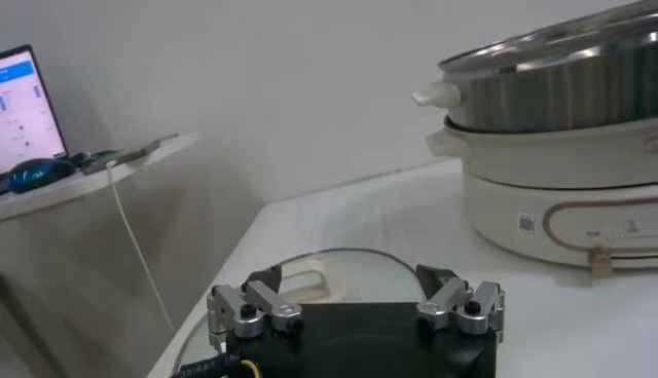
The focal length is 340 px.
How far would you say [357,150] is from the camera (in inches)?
29.82

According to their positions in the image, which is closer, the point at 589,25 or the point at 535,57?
the point at 535,57

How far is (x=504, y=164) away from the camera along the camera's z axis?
13.49 inches

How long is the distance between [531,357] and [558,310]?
0.06 meters

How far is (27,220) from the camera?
909mm

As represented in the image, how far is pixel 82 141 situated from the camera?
799 mm

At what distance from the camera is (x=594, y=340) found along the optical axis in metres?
0.27

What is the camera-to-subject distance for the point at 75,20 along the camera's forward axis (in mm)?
707

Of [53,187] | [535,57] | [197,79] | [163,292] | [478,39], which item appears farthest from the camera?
[163,292]

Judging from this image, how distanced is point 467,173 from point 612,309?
0.19m

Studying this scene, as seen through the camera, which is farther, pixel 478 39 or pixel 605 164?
pixel 478 39

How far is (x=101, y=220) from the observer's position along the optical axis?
0.89 m

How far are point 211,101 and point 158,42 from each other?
0.16 m

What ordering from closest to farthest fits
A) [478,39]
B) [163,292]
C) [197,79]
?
[478,39] < [197,79] < [163,292]

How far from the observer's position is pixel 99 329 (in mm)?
1028

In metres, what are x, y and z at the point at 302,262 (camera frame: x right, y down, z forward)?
(-0.043, 0.103, 0.497)

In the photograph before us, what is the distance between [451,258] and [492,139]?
0.16m

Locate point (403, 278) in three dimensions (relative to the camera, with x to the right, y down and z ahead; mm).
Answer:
(84, 103, 400)

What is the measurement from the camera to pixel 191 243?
2.884ft

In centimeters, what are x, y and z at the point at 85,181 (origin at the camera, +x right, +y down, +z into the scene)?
(-29.7, -1.3, 40.3)

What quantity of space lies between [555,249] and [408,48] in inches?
19.36

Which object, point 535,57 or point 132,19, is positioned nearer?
point 535,57

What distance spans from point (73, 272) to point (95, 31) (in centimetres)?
67.0
